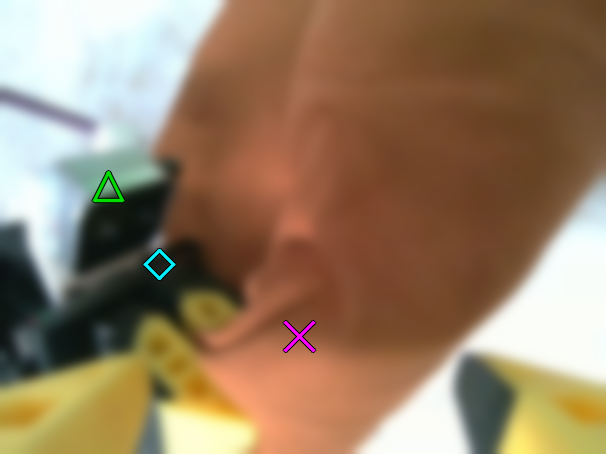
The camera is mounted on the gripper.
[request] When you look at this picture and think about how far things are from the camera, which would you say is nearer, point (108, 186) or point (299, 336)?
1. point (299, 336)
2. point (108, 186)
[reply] 1
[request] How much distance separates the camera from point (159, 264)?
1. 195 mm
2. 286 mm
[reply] 1
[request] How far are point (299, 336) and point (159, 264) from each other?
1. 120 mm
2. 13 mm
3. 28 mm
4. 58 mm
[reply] 1
